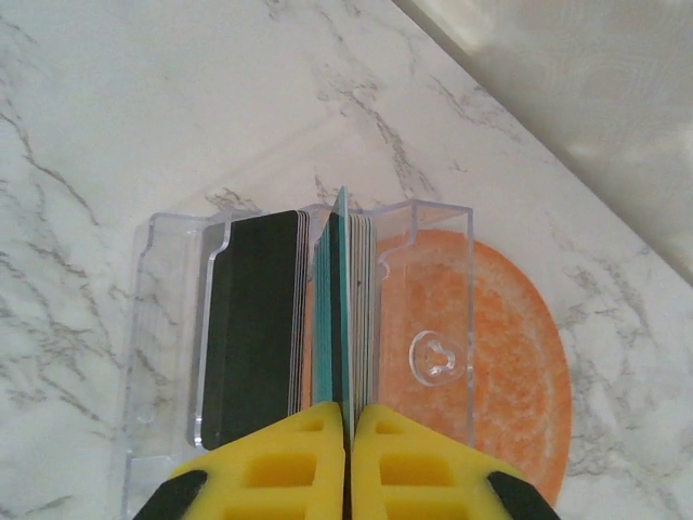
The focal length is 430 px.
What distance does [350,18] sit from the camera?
0.814ft

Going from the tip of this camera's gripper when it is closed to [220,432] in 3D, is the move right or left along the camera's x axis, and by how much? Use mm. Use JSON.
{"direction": "left", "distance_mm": 46}

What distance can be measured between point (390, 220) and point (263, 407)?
0.134 metres

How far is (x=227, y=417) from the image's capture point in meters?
0.152

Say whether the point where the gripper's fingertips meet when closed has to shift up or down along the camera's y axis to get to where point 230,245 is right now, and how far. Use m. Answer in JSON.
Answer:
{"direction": "up", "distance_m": 0.043}

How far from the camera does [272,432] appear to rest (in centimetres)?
7.7

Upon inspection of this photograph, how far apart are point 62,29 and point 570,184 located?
1.057ft

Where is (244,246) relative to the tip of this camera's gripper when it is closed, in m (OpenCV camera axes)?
(-0.041, -0.043, 0.074)

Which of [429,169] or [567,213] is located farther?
[567,213]

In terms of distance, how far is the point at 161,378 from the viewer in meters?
0.185

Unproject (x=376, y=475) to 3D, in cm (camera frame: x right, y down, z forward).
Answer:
(0.4, 3.1, 6.3)

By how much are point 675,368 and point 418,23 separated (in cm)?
33.8

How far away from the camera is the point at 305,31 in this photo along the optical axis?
23.4 cm

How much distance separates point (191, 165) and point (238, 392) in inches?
4.34

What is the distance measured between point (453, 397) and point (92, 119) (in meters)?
0.228

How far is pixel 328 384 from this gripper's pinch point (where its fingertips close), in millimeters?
11

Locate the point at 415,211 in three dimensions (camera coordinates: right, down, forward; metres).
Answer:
(0.041, -0.030, 0.251)

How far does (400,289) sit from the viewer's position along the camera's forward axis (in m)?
0.235

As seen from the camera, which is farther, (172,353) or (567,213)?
(567,213)

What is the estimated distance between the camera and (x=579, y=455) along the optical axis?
0.950 feet

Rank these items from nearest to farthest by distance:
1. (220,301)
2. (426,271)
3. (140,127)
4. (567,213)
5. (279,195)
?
(220,301)
(140,127)
(279,195)
(426,271)
(567,213)

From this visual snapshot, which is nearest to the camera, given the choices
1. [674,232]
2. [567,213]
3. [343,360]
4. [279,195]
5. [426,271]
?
[343,360]

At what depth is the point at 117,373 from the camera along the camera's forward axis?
178mm

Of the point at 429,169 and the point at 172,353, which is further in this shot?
the point at 429,169

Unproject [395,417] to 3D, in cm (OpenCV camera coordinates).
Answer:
(1.0, 3.0, 8.3)

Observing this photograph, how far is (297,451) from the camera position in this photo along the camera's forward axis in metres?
0.071

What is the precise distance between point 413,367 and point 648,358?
0.228 meters
